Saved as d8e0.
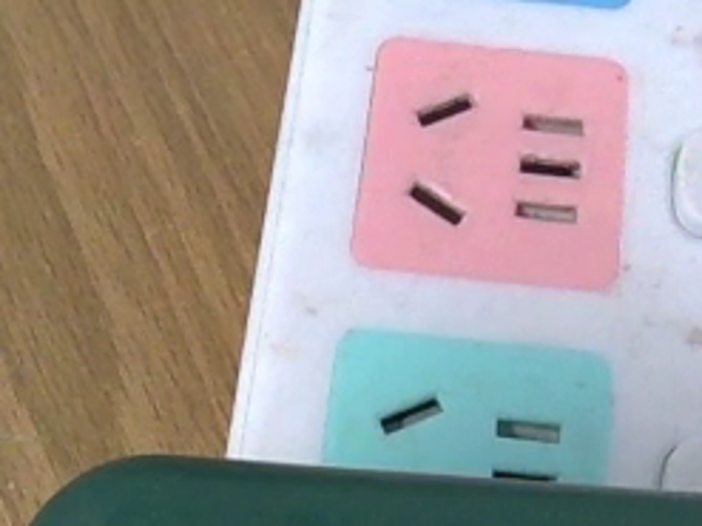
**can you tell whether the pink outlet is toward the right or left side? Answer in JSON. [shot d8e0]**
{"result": "right"}

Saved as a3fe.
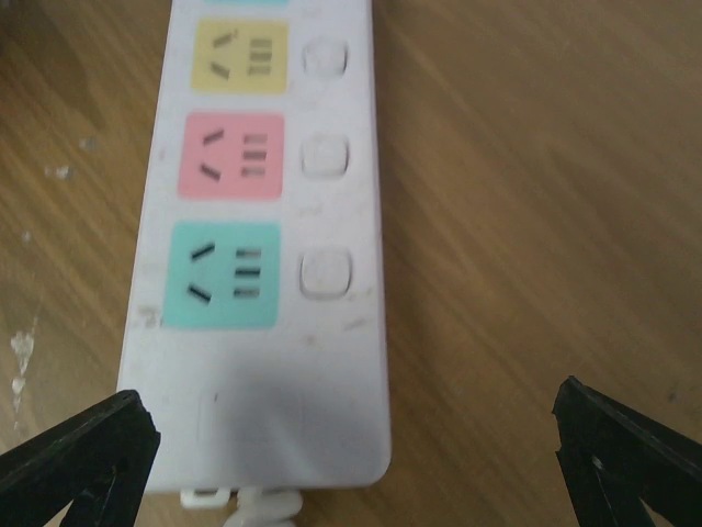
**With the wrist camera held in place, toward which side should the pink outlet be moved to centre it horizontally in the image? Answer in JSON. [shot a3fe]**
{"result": "right"}

